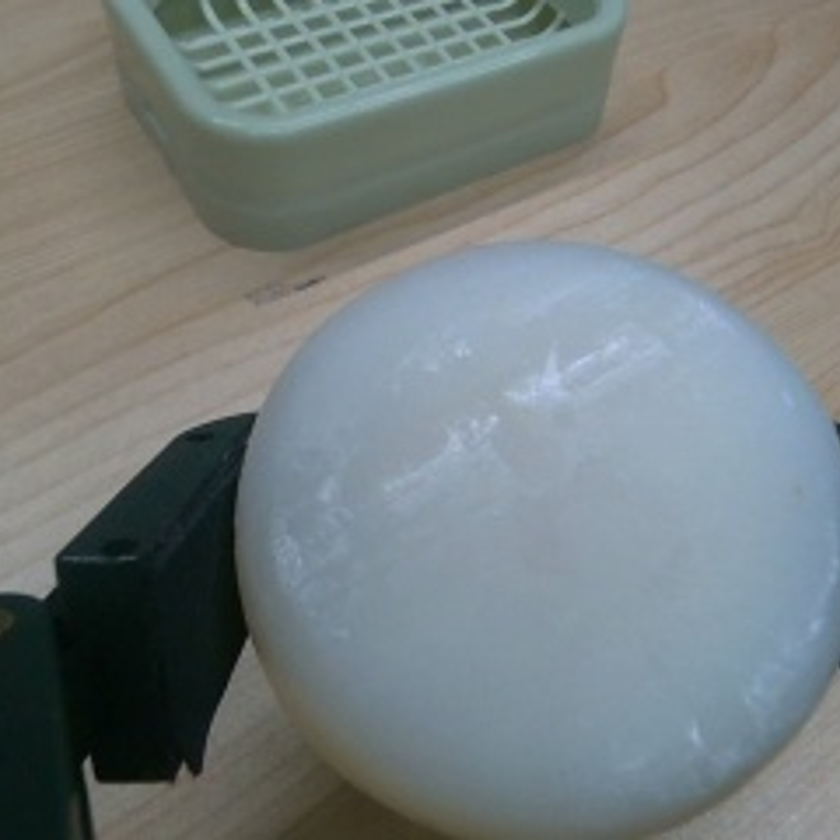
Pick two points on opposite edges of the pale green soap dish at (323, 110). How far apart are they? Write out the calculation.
Actual size ≈ 12.1 cm
Edges: (141, 124), (596, 124)
Apparent size = 596 − 141 = 455 px
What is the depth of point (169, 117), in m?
0.173
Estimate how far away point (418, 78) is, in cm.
17.4
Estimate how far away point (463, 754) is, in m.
0.065
